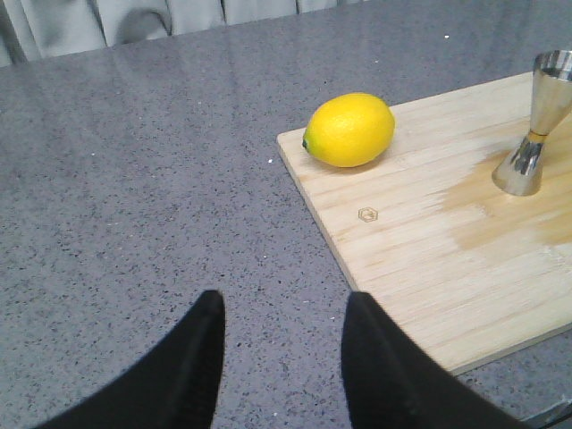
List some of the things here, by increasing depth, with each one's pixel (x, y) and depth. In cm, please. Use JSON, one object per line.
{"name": "wooden cutting board", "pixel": [475, 273], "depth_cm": 33.8}
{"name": "yellow lemon", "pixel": [350, 130], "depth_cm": 38.3}
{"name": "silver metal jigger", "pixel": [520, 172], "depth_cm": 38.6}

